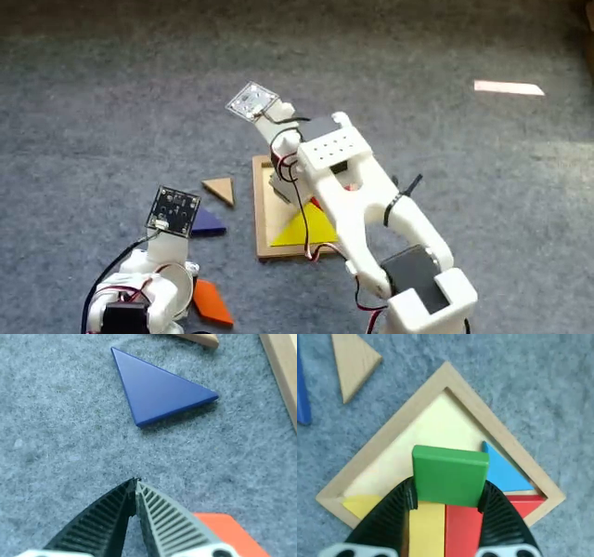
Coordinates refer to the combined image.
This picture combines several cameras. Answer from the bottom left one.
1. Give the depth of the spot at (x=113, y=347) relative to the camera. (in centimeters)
13.1 cm
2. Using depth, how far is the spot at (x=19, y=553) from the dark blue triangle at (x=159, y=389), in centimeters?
12.5 cm
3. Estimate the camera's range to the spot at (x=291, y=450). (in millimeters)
123 mm
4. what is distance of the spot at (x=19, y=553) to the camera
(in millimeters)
136 mm
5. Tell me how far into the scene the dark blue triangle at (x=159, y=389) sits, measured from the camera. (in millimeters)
125 mm
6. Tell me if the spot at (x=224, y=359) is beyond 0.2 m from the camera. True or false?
false
